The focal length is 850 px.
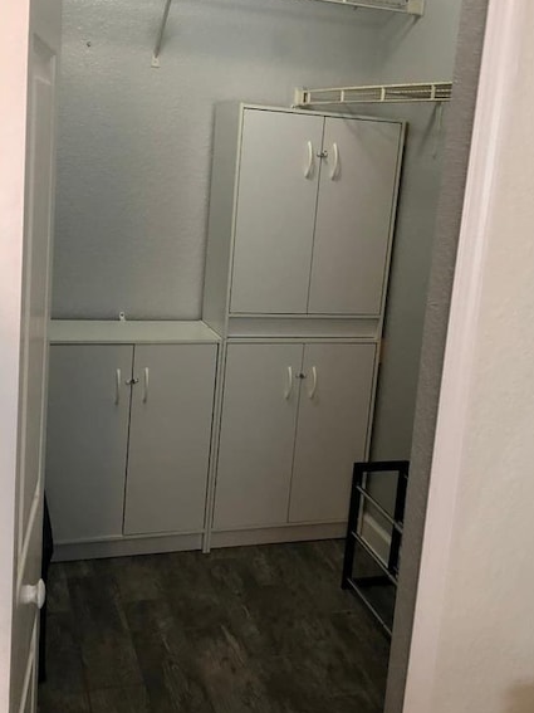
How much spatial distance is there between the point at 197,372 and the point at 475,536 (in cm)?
171

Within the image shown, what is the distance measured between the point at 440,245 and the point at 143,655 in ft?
5.73

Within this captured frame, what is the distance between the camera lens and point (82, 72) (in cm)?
318

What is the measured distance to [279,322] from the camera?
10.7 ft

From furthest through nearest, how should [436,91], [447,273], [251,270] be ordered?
[251,270]
[436,91]
[447,273]

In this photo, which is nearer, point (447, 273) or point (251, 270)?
point (447, 273)

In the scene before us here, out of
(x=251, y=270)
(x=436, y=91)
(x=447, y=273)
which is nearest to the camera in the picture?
(x=447, y=273)

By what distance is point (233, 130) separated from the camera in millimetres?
3083

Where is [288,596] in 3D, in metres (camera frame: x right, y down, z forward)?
(0.08, 0.86, 3.09)

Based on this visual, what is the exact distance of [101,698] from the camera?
247 cm

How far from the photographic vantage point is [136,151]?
3.30 metres

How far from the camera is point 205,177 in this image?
342 cm

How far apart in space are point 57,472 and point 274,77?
5.83 ft

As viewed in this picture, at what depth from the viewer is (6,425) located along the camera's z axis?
3.12 ft

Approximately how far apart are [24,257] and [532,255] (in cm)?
93

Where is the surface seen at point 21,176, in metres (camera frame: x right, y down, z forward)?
(-0.26, -0.19, 0.89)

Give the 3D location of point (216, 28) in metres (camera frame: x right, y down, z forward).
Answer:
(-0.20, -1.30, 3.30)

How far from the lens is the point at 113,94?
3238 millimetres

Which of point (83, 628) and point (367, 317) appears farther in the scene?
point (367, 317)

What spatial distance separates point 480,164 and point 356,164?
1.76 metres

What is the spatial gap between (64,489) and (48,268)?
6.24 ft

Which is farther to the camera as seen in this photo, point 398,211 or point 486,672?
point 398,211

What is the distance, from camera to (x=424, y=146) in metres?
3.14
